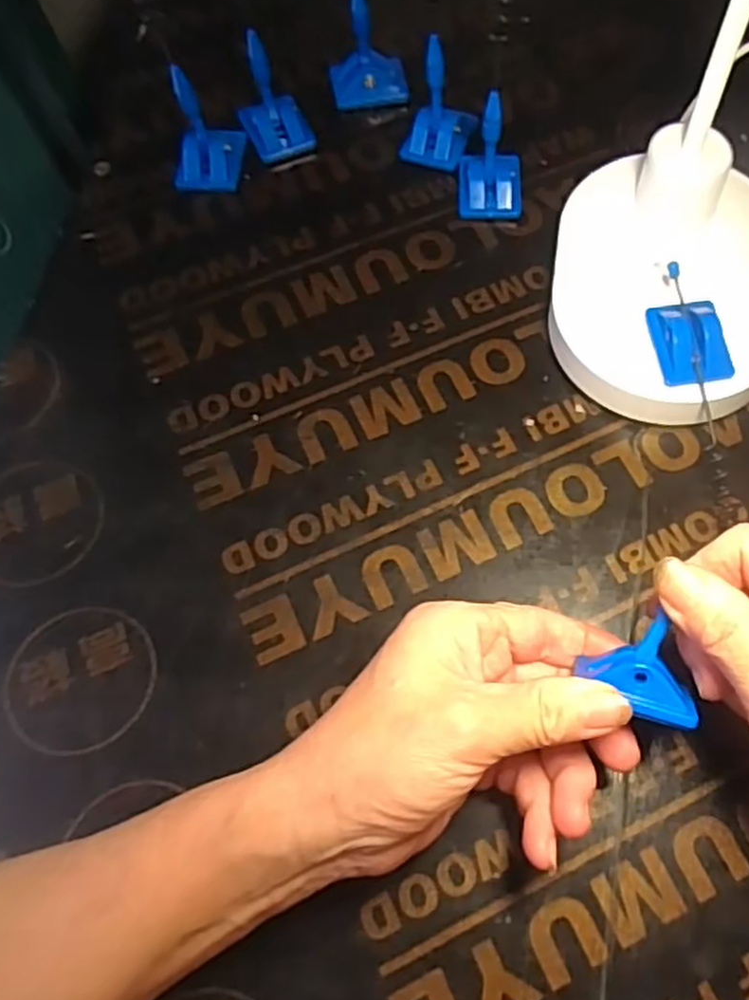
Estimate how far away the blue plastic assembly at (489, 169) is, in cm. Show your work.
Endpoints: (492, 89), (492, 222)
Actual size ≈ 7.1 cm
Apparent size = 222 − 89 = 133 px
Focal length ≈ 750 px
Depth = focal length × actual size / apparent size = 750 × 7.1 / 133 = 40.0 cm
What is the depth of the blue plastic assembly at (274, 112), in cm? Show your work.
Endpoints: (246, 31), (313, 152)
Actual size ≈ 7.7 cm
Apparent size = √((313 − 246)² + (152 − 31)²) = 138 px
Depth = focal length × actual size / apparent size = 750 × 7.7 / 138 = 41.8 cm
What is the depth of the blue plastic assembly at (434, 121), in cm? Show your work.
Endpoints: (436, 35), (404, 161)
Actual size ≈ 7.2 cm
Apparent size = √((436 − 404)² + (161 − 35)²) = 130 px
Depth = focal length × actual size / apparent size = 750 × 7.2 / 130 = 41.5 cm
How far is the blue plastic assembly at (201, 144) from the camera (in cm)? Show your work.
Endpoints: (179, 67), (185, 191)
Actual size ≈ 6.8 cm
Apparent size = √((185 − 179)² + (191 − 67)²) = 124 px
Depth = focal length × actual size / apparent size = 750 × 6.8 / 124 = 41.1 cm
